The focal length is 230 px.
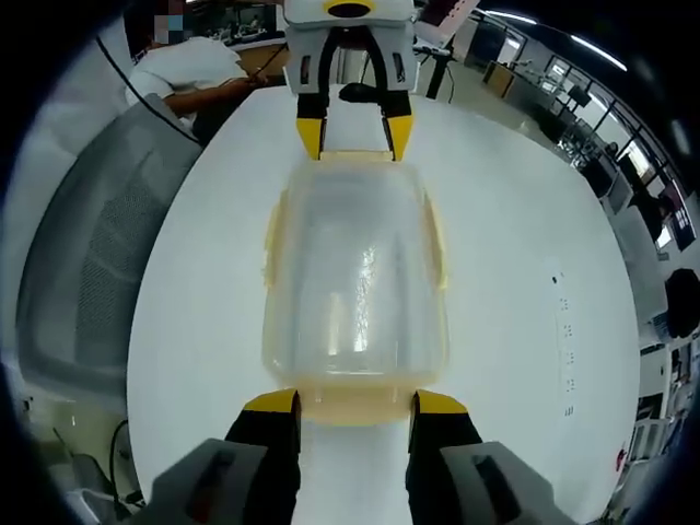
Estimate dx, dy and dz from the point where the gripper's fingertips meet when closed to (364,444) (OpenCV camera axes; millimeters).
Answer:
(1, 94, 42)

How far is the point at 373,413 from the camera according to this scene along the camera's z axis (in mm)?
108

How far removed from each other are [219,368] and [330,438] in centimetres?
12.4

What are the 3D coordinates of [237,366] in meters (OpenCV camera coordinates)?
(-0.107, 0.082, 0.187)

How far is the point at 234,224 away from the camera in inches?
9.58

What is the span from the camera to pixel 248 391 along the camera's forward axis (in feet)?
0.590

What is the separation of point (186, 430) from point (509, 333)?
37.3cm

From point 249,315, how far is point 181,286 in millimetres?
99

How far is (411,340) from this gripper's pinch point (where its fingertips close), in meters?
0.070

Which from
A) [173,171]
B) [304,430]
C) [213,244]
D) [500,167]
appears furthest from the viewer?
[500,167]

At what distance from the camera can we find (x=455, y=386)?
0.195 m

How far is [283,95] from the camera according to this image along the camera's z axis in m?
0.384

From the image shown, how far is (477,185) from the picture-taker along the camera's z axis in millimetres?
306

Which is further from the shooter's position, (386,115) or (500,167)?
(500,167)

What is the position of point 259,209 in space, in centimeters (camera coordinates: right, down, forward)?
(-11.1, -8.5, 25.4)

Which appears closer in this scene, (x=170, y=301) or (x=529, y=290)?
(x=170, y=301)

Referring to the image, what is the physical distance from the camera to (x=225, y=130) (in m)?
0.322

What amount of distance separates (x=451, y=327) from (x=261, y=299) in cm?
19.2

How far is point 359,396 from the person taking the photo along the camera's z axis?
4.32 inches

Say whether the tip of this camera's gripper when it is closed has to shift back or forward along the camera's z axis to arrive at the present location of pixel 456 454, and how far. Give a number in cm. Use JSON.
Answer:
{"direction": "back", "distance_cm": 7.8}

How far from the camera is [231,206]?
0.253m

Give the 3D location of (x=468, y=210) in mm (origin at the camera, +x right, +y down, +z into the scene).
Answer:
(163, -96, 281)

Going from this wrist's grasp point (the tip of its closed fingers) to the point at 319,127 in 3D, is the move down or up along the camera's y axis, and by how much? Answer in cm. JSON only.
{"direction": "up", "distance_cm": 17.8}

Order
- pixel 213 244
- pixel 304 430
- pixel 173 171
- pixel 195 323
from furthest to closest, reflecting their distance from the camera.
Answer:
1. pixel 173 171
2. pixel 213 244
3. pixel 195 323
4. pixel 304 430

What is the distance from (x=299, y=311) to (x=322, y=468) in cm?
15.1

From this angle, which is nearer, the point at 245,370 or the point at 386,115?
the point at 386,115

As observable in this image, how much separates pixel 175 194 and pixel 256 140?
0.164m
